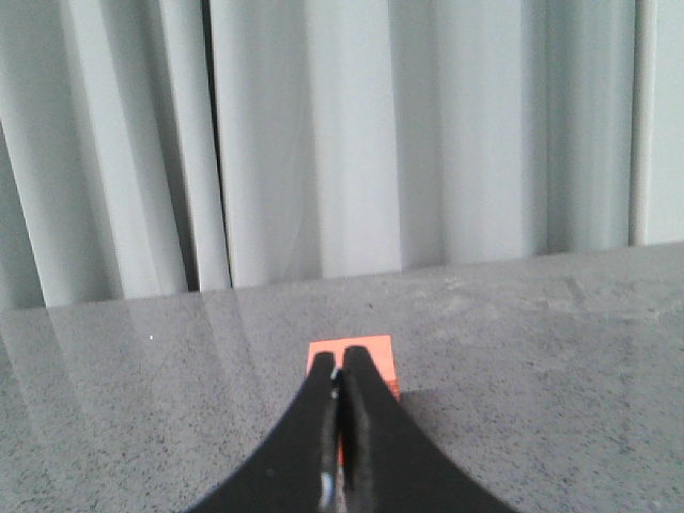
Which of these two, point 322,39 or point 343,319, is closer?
point 343,319

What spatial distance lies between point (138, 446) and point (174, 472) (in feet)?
0.164

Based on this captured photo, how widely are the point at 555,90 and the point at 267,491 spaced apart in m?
0.693

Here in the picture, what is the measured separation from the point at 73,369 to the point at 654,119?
71.1 centimetres

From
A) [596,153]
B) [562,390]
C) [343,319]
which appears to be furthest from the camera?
[596,153]

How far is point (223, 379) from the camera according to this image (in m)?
0.474

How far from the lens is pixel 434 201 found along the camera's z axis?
0.698 meters

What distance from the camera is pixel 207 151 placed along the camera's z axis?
66.4 centimetres

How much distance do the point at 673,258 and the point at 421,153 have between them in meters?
0.324

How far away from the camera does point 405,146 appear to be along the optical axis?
2.175 ft

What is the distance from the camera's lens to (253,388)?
0.453m

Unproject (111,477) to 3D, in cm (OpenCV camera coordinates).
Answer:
(-15.4, 15.8, 36.0)

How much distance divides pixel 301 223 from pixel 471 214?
22.5 centimetres

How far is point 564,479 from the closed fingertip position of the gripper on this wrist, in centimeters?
25.7

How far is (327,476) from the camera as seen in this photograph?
6.9 centimetres

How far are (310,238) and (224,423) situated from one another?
337 millimetres

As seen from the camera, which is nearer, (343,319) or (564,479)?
(564,479)

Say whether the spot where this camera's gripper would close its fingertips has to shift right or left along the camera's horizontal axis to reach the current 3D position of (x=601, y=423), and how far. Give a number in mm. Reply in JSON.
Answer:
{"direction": "right", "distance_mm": 173}

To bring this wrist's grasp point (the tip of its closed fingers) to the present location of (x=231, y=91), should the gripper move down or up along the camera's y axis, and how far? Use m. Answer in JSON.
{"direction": "up", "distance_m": 0.215}

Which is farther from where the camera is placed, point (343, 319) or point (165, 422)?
point (343, 319)

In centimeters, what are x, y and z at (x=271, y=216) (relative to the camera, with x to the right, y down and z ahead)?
(-8.7, -3.7, 69.1)

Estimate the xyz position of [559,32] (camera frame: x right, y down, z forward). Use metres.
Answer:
(0.265, -0.254, 0.638)

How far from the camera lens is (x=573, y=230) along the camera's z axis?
2.324 ft

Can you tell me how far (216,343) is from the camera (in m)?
0.548

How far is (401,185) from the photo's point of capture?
26.51 inches

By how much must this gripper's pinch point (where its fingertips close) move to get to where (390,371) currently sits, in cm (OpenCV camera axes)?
(3.1, 5.0, 22.4)

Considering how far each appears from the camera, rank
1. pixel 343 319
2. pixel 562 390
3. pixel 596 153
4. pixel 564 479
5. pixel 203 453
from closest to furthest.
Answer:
pixel 564 479, pixel 203 453, pixel 562 390, pixel 343 319, pixel 596 153
